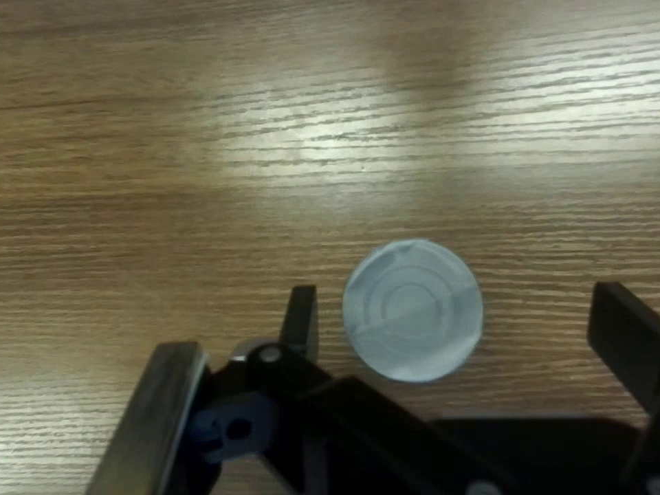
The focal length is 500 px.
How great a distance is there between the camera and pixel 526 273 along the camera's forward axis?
8.32 inches

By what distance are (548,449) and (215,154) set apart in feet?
0.661

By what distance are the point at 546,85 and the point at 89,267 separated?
23.0cm

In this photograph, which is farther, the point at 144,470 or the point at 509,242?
the point at 509,242

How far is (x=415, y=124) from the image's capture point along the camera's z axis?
225mm

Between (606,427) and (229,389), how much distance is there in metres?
0.077

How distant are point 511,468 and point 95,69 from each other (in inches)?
10.38

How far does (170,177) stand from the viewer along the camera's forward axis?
0.819 ft

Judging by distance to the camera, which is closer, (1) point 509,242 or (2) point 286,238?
(1) point 509,242

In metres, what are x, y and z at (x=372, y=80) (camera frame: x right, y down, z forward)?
(0.020, -0.077, 0.231)

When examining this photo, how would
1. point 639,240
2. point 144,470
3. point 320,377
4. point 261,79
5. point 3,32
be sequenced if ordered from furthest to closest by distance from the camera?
point 3,32 > point 261,79 > point 639,240 > point 320,377 > point 144,470

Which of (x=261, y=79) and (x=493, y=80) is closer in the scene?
(x=493, y=80)

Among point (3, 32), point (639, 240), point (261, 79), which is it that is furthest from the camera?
point (3, 32)

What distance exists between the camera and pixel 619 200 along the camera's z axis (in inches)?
8.05

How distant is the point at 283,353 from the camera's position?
0.379ft

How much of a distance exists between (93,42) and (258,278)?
146mm

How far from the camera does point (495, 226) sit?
0.215 m

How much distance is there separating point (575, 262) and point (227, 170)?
162mm

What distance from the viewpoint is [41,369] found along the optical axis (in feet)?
0.845

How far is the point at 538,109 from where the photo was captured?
0.214 meters

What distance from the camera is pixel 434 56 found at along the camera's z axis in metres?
0.225

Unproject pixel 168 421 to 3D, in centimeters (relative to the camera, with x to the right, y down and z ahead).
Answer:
(-2.9, 3.2, 9.4)

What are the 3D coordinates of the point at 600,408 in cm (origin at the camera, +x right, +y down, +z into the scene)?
(11.3, 6.7, 20.2)
